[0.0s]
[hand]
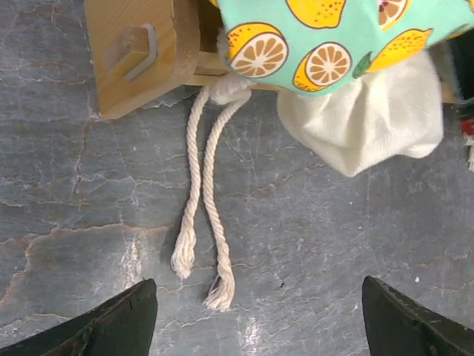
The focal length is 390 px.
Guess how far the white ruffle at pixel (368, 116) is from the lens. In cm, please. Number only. 15
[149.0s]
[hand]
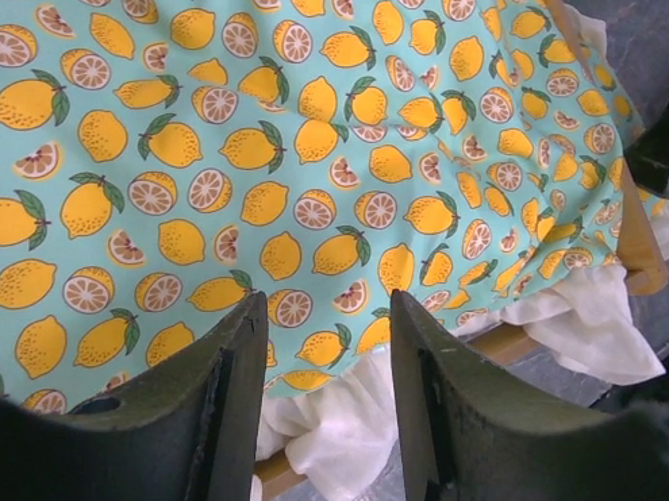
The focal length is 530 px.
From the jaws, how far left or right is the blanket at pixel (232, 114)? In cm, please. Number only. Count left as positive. 4
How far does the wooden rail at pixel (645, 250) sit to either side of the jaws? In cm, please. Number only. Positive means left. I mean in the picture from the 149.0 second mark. -23
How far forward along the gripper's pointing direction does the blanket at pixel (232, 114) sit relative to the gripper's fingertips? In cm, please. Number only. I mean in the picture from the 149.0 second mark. 12
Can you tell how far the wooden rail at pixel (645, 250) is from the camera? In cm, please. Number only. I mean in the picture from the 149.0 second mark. 39
